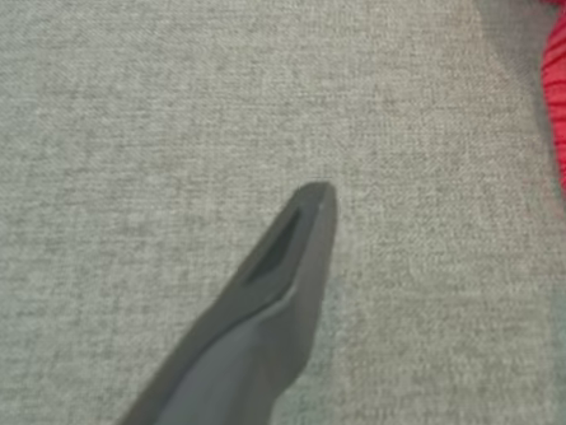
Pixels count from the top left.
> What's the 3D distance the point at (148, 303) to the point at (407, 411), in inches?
Approx. 2.1 inches.
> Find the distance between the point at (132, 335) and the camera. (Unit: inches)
Approx. 4.9 inches.
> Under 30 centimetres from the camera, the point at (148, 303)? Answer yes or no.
Yes.
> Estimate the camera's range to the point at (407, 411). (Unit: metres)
Approx. 0.109 metres.
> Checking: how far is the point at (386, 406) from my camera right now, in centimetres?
Approx. 11.0 centimetres.
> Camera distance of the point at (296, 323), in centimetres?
Approx. 8.5 centimetres.
